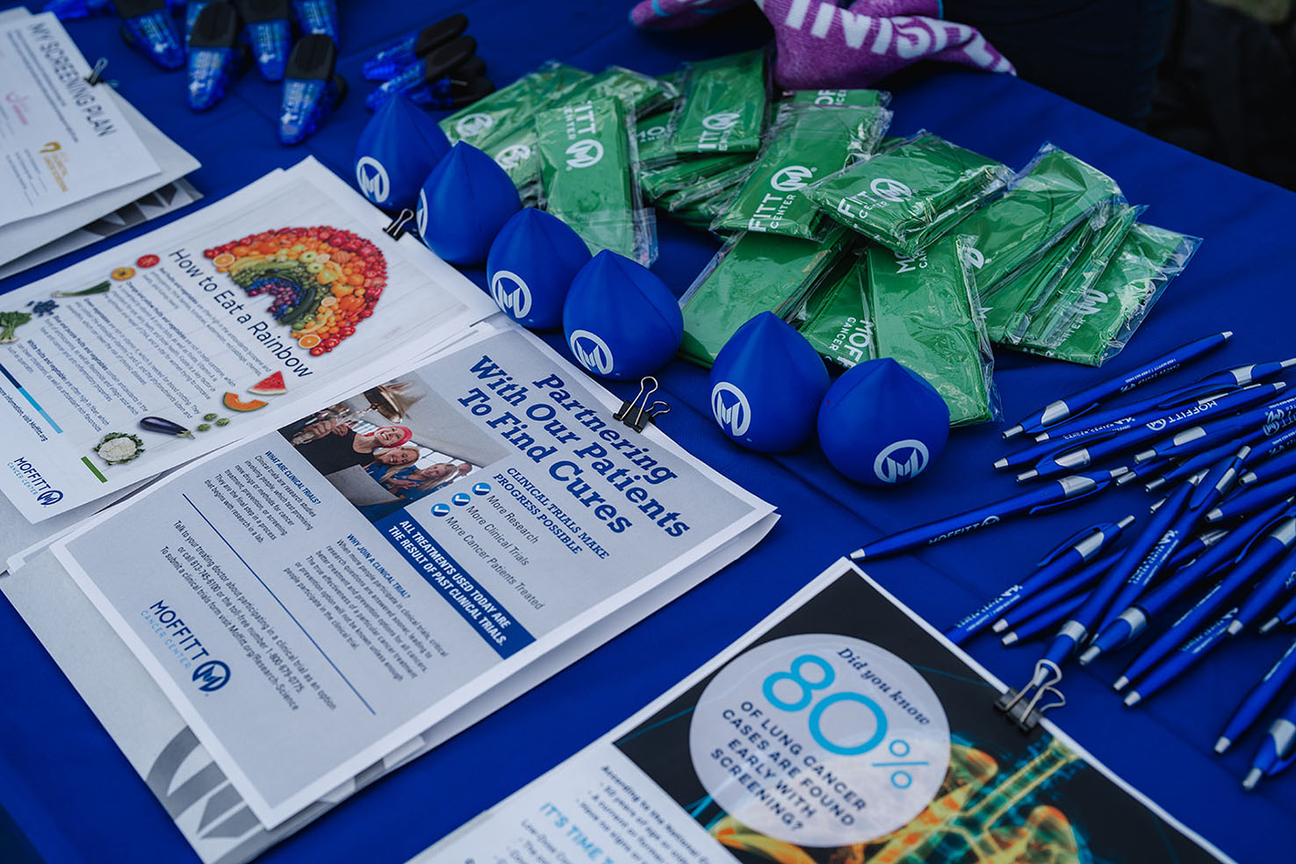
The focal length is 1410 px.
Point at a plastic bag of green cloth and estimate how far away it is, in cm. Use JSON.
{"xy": [909, 192], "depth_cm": 74.5}
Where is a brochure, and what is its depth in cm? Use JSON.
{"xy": [397, 560], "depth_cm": 66.0}
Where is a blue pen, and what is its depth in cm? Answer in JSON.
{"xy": [990, 514], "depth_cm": 66.5}
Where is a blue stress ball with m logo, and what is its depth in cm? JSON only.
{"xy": [767, 385], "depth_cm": 67.1}
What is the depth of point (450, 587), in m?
0.649
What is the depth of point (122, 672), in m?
0.630
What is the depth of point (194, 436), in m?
0.723
